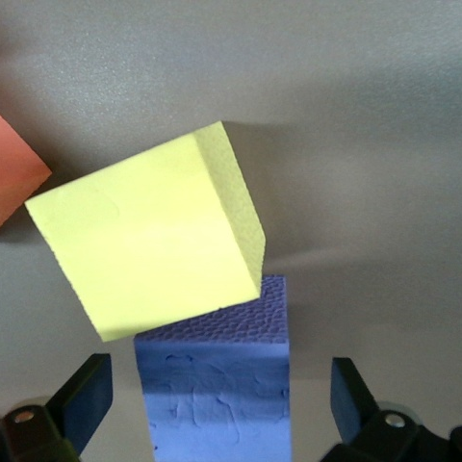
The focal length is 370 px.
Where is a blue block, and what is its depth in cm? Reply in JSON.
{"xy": [214, 370], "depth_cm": 13.9}
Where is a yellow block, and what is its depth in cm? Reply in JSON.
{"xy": [156, 240], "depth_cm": 12.3}
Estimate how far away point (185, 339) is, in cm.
13.8
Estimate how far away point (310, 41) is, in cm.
15.3
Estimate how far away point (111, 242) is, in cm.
12.4
